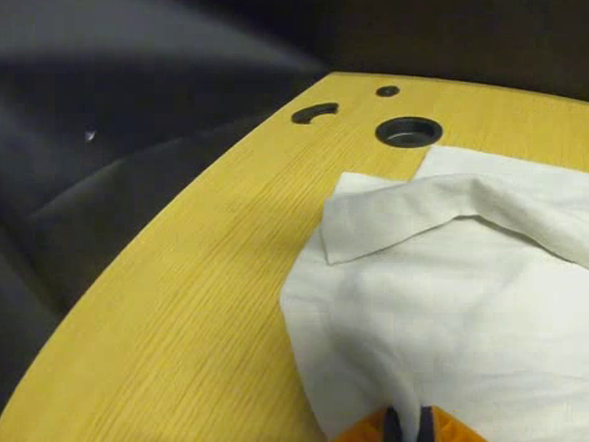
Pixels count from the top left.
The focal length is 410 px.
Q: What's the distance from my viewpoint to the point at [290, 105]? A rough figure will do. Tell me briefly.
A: Looks like 381 mm.
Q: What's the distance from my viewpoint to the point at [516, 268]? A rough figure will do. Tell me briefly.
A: Looks like 166 mm.
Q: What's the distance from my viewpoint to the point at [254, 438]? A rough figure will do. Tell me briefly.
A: Looks like 139 mm.
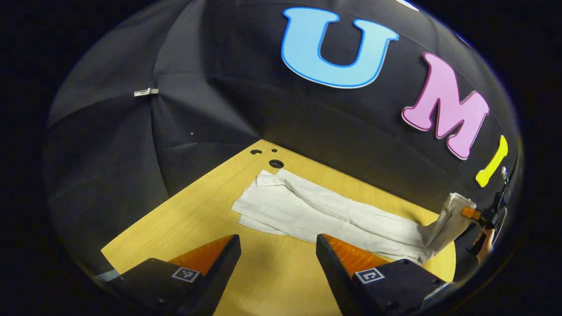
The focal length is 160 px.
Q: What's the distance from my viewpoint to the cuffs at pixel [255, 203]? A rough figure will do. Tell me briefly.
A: Looks like 388 mm.
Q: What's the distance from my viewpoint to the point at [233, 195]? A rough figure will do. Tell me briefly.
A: Looks like 399 mm.
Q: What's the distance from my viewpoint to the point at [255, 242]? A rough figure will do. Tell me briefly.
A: Looks like 290 mm.
